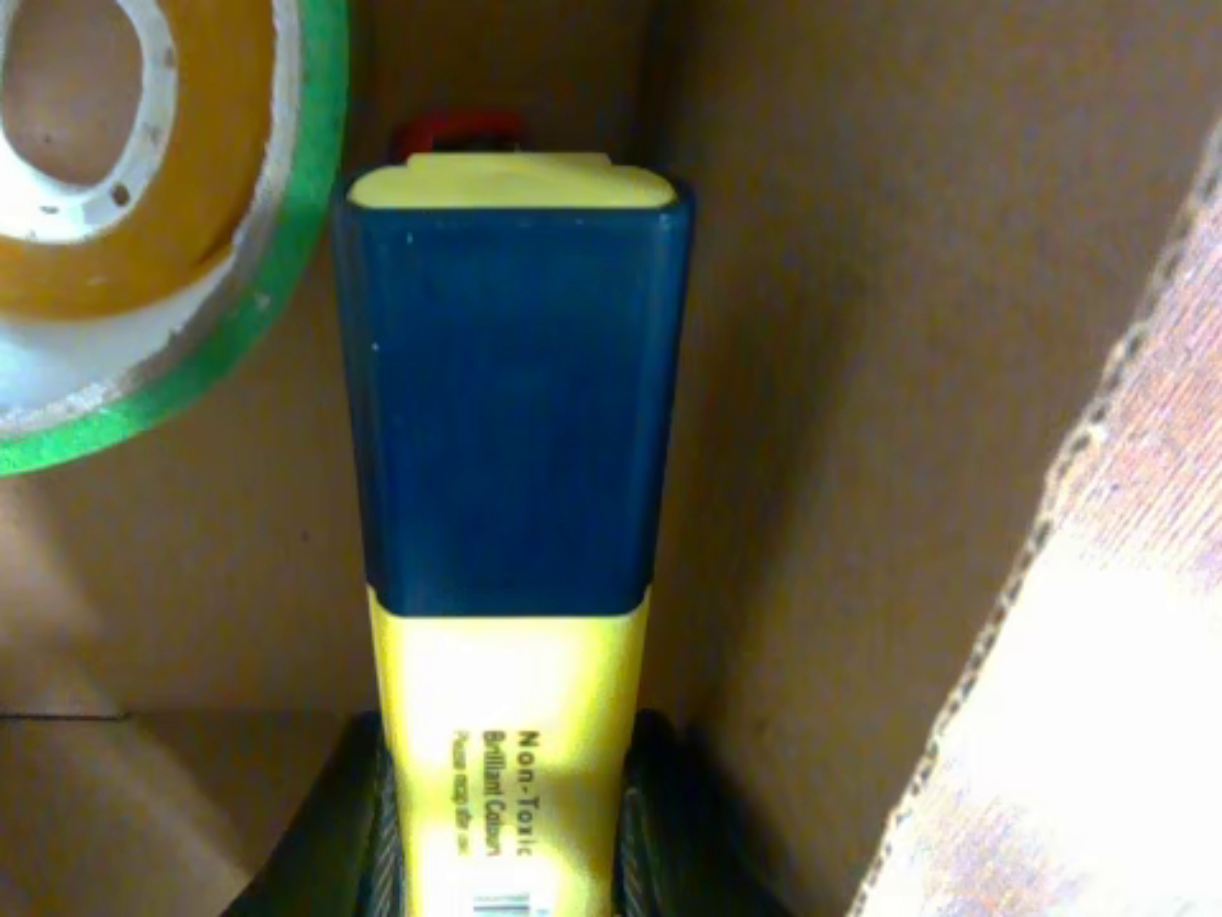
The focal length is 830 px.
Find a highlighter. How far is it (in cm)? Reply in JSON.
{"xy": [510, 253], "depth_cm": 5.7}
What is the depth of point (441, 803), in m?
0.081
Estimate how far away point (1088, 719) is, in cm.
20.4
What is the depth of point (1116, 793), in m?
0.220
